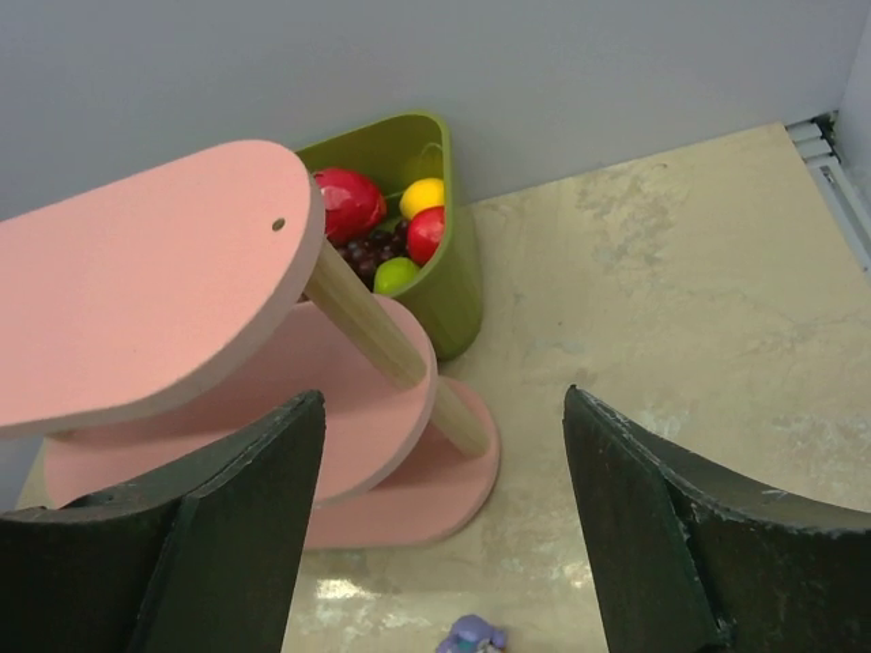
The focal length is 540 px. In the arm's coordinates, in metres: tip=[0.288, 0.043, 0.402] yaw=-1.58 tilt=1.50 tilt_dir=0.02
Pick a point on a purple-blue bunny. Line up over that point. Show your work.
Purple-blue bunny: pixel (470, 633)
Spot straight below the gripper: (615, 606)
Error right in the image ≈ -0.109 m
Error up in the image ≈ -0.021 m
Image right, in the arm's axes = (cos(yaw), sin(yaw)) = (cos(-1.58), sin(-1.58)) = (-0.009, -1.000)
Image up, in the arm's axes = (-sin(yaw), cos(yaw)) = (1.000, -0.009)
Move = error right × image right + error up × image up = -0.109 × (-0.009, -1.000) + (-0.021) × (1.000, -0.009) = (-0.020, 0.109) m
Goal = tip + move = (0.288, 0.043) + (-0.020, 0.109) = (0.268, 0.152) m
Distance to move = √((-0.020)² + 0.109²) = 0.111 m
Lined up before moving (within 0.02 m)? 0.111 ≥ 0.02, so no
